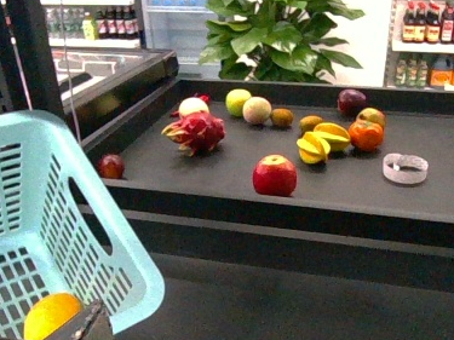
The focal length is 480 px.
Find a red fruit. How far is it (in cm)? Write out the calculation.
Position in the image: (350, 101)
Edge pixels: (337, 102), (367, 102)
Size in the image = 367 - 337 = 30 px
Physical size ≈ 9.0 cm
Depth = focal length × physical size / size in the image = 480 × 9.0 / 30 = 144.0 cm
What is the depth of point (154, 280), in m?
0.415
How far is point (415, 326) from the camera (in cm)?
68.8
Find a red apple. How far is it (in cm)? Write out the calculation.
Position in the image: (275, 178)
Edge pixels: (253, 176), (296, 176)
Size in the image = 296 - 253 = 43 px
Physical size ≈ 8.9 cm
Depth = focal length × physical size / size in the image = 480 × 8.9 / 43 = 99.3 cm
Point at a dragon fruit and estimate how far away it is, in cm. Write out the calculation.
Position in the image: (197, 131)
Edge pixels: (183, 119), (214, 146)
Size in the image = √((214 - 183)² + (146 - 119)²) = 41 px
Physical size ≈ 10.4 cm
Depth = focal length × physical size / size in the image = 480 × 10.4 / 41 = 121.8 cm
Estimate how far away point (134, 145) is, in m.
1.307
